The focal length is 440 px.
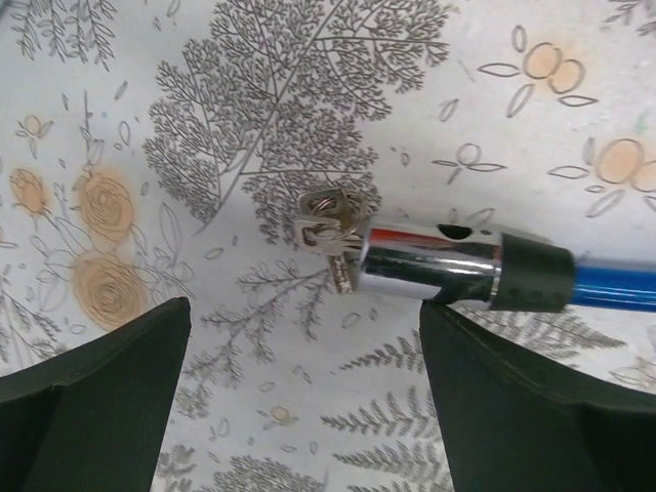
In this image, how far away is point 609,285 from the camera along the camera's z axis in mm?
133

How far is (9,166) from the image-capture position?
18.3 cm

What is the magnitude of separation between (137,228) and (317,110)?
0.292 ft

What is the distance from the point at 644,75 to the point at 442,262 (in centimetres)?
7.4

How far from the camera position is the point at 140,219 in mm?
176

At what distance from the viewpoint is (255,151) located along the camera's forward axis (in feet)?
0.508

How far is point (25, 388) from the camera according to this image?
0.072 metres

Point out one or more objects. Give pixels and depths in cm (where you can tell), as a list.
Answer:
- chrome lock barrel (428, 261): 13.3 cm
- key (329, 228): 15.3 cm
- blue cable (654, 287)
- flowered table (511, 124): 13.3 cm

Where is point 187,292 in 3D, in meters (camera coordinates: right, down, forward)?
(-0.059, 0.019, 0.182)

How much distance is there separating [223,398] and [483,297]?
0.124 m

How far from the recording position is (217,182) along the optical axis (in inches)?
6.40

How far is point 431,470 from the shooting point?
7.16 inches

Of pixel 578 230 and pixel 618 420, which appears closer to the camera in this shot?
pixel 618 420

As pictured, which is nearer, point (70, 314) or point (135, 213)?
point (135, 213)

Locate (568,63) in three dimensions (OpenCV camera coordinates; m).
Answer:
(0.067, -0.051, 0.125)

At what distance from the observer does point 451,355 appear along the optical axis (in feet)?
0.388

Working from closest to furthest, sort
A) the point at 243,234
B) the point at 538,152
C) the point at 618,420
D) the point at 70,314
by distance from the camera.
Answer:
the point at 618,420 < the point at 538,152 < the point at 243,234 < the point at 70,314

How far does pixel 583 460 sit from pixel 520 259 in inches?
2.96
